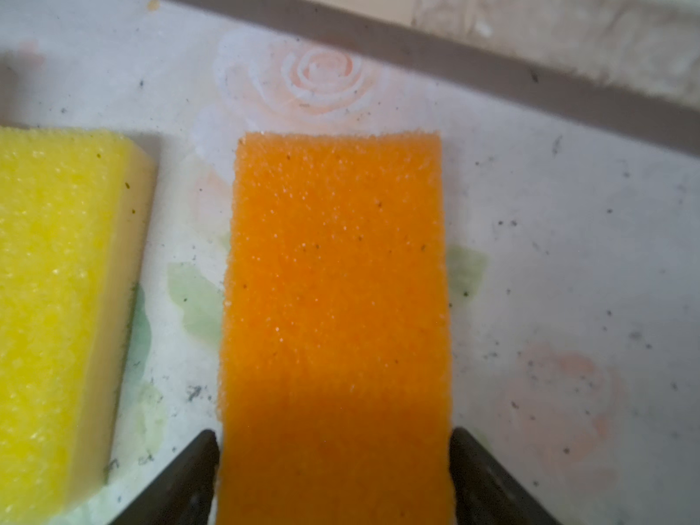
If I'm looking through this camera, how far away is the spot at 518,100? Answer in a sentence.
From the viewpoint of this photo, the spot at 518,100 is 128 millimetres away.
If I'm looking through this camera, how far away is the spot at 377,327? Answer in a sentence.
From the viewpoint of this photo, the spot at 377,327 is 85 millimetres away.
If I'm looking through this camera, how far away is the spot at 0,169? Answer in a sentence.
From the viewpoint of this photo, the spot at 0,169 is 94 millimetres away.
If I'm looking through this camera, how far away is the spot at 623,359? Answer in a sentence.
From the viewpoint of this photo, the spot at 623,359 is 107 millimetres away.
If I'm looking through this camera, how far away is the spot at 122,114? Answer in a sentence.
From the viewpoint of this photo, the spot at 122,114 is 124 millimetres away.
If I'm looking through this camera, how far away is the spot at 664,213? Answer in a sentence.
From the viewpoint of this photo, the spot at 664,213 is 119 millimetres away.
